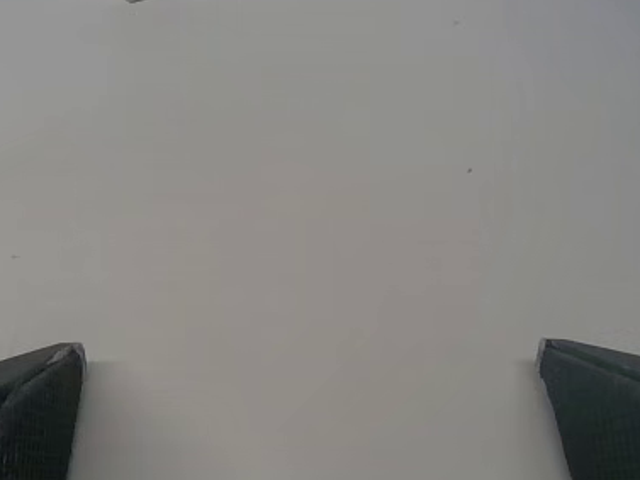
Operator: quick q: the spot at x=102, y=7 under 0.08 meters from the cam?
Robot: no
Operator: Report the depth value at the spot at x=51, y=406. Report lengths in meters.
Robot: 0.080 meters
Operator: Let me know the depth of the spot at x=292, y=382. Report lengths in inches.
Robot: 4.0 inches
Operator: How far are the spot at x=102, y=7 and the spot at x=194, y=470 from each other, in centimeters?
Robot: 13.5 centimeters
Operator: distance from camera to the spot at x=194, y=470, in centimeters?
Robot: 9.2 centimeters
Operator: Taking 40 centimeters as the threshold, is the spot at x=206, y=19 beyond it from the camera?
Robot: no
